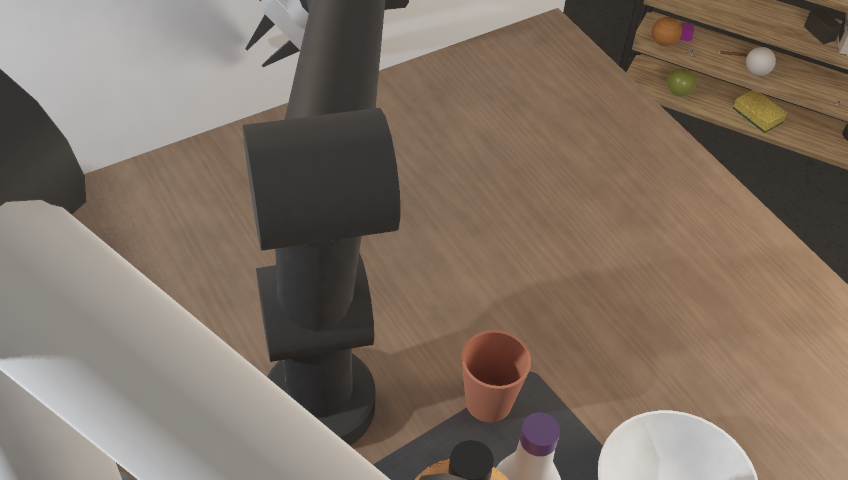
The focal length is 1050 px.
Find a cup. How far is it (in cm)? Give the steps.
Position in the image: (494, 368)
Edge pixels: (496, 330), (496, 421)
Size in pixels = 421 - 330 = 91 px
Actual size ≈ 9.6 cm
Depth = focal length × actual size / size in pixels = 1050 × 9.6 / 91 = 110.8 cm
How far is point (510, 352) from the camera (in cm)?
108.3
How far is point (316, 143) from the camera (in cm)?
69.0
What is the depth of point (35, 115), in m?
0.501
